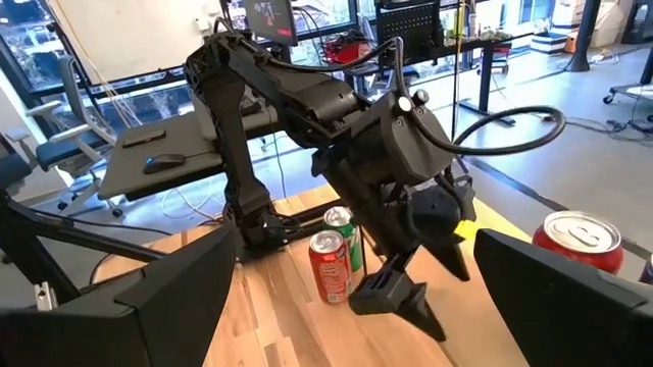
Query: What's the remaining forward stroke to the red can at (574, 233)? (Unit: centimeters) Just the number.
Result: 15.1
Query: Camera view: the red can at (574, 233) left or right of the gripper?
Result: right
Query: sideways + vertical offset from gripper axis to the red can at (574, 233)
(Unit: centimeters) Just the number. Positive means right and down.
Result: 19.5, 8.3
